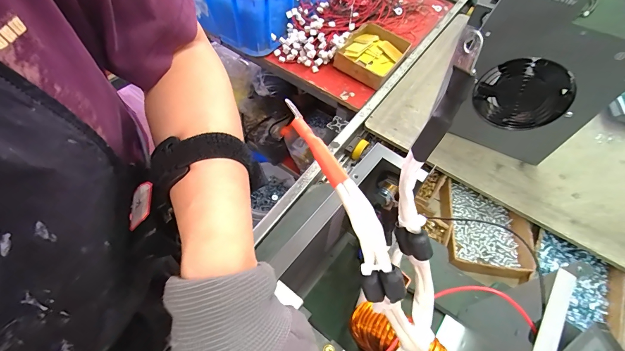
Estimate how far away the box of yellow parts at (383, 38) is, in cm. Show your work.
Opposite edges: (347, 39), (397, 67)
Actual span ≈ 14.4 cm
Span in pixels = √((397 - 347)² + (67 - 39)²) = 57 px
Focal length ≈ 310 px
Depth = focal length · actual span / span in pixels = 310 · 14.4 / 57 = 78.3 cm
